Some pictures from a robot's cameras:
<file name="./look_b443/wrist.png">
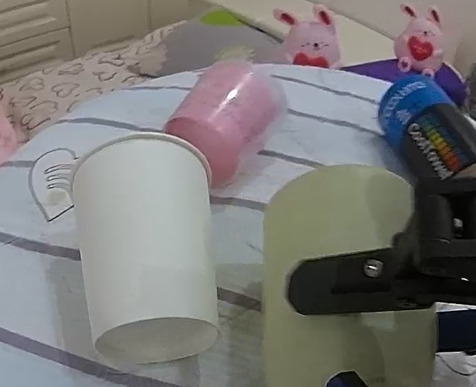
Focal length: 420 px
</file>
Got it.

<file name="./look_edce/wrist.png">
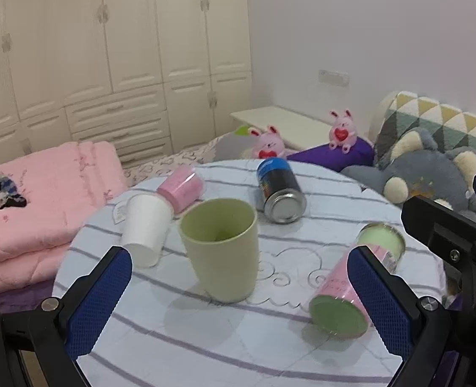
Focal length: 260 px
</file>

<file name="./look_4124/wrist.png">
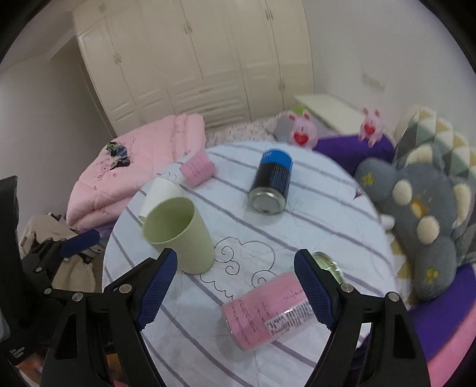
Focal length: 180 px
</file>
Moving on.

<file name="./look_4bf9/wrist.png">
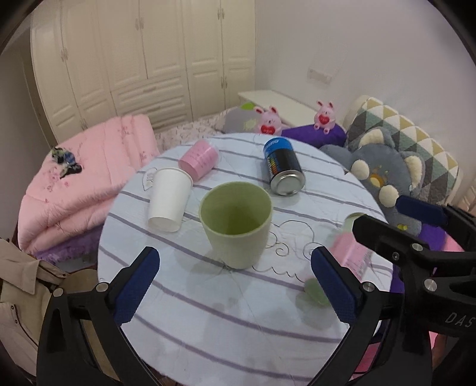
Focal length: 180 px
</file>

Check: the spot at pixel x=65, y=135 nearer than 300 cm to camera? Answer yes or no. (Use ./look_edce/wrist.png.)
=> Yes.
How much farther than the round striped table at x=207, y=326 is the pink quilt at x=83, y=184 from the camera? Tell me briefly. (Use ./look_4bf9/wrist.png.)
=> The pink quilt at x=83, y=184 is 41.9 cm farther back.
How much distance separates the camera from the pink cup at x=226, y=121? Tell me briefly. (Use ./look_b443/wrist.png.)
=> Close to 24.9 cm.
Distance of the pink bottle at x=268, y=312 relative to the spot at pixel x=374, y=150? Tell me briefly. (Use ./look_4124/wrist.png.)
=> Close to 79.0 cm.
